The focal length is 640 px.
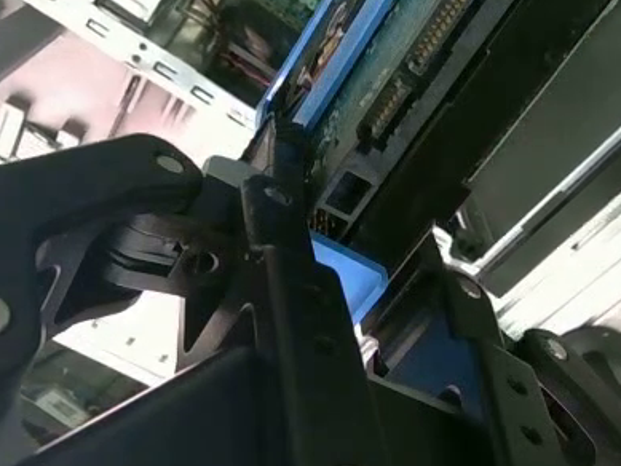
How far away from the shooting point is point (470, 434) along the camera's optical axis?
92 millimetres

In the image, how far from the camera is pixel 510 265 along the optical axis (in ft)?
1.242

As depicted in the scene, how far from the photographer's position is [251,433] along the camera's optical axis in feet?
0.250

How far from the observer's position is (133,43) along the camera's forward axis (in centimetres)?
31.0

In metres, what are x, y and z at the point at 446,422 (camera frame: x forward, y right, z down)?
(0.093, 0.020, 0.028)

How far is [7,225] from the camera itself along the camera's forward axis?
82 millimetres

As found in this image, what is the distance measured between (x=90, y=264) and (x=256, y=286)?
0.099 ft

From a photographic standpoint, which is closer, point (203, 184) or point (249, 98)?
point (203, 184)

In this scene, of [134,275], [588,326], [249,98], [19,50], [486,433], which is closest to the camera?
[486,433]

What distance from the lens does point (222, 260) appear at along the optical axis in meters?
0.114

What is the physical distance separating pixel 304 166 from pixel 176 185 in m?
0.042

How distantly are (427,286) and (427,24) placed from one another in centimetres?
5.2

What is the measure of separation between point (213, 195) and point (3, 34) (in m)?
0.360

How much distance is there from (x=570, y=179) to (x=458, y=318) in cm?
26.5

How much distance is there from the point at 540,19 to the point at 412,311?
0.202 ft

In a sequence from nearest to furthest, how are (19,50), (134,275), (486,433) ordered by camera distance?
(486,433)
(134,275)
(19,50)

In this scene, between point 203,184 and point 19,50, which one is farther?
point 19,50

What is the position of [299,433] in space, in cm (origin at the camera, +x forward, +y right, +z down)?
(7.0, -0.1, 2.2)

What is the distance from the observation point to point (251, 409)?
0.079 m

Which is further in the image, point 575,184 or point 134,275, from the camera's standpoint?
point 575,184

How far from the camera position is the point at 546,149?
40.1 centimetres

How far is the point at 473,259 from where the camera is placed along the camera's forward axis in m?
0.388

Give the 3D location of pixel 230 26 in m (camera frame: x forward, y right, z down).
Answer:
(0.368, -0.047, -0.122)
